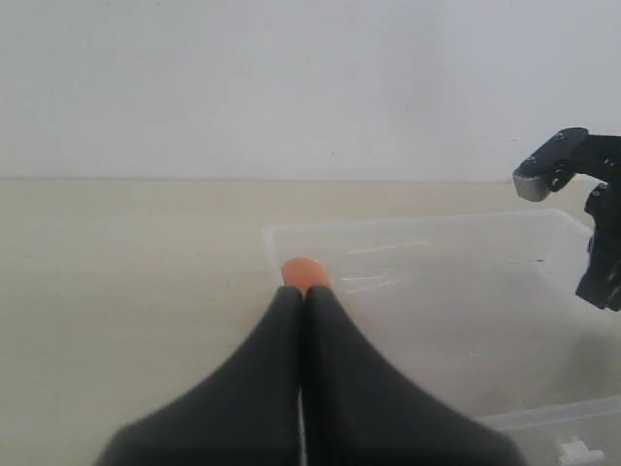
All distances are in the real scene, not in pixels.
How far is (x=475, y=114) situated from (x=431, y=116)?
0.060 meters

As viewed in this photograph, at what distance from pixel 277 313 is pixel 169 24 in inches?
21.73

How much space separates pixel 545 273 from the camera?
496 millimetres

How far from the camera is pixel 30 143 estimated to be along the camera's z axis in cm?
64.2

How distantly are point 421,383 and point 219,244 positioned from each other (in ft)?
0.884

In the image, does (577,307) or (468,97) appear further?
(468,97)

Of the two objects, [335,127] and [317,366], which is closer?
[317,366]

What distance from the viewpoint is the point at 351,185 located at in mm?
686

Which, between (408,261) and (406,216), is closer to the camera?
(408,261)

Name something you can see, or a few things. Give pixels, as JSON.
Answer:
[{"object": "brown eggs", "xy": [306, 275]}]

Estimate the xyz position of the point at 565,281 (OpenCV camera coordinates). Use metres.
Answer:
(0.258, 0.070, 0.485)

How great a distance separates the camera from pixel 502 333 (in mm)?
419

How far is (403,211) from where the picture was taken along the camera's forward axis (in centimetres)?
62.0

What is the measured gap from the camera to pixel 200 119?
0.633 m

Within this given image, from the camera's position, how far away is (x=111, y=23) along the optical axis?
567 millimetres

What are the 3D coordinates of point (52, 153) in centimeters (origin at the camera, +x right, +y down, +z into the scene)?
(-34.5, -7.8, 65.1)

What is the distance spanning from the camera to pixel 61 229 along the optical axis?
1.819 feet

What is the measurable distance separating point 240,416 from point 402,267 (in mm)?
452
